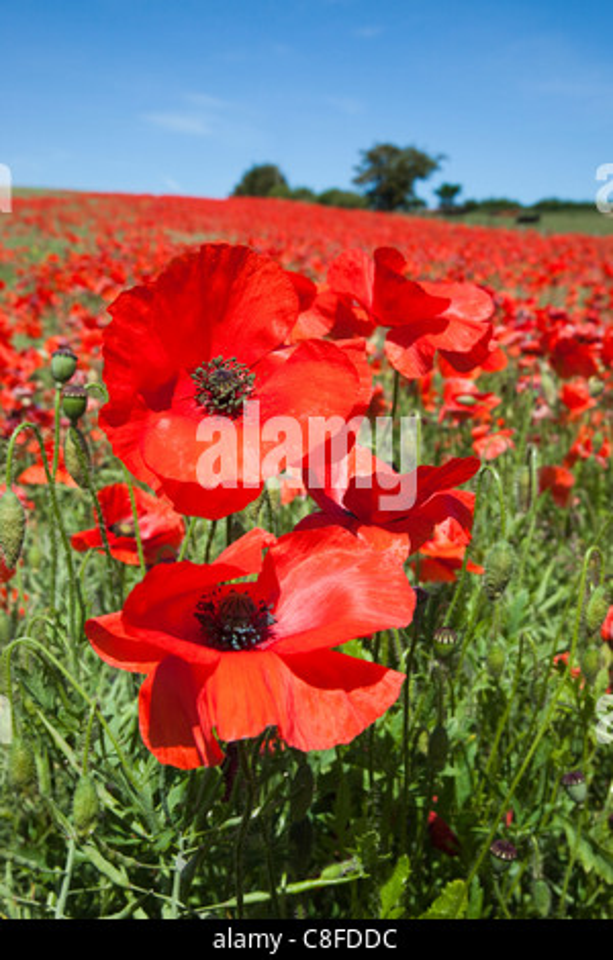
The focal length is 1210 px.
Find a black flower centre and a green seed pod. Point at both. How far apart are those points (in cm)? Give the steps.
Black flower centre: at (233, 621), depth ≈ 31.2 cm
Green seed pod: at (497, 568), depth ≈ 39.2 cm
Offset in the image plane ≈ 8.1 cm
Depth offset = 39.2 - 31.2 = 8.0 cm
Straight-line distance = √(offset in the image plane² + depth offset²) = √(8.1² + 8.0²) = 11.4 cm
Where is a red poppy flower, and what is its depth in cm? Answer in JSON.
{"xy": [258, 644], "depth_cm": 31.6}
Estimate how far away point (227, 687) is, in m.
0.288
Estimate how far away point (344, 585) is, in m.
0.310
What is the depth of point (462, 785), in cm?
46.2
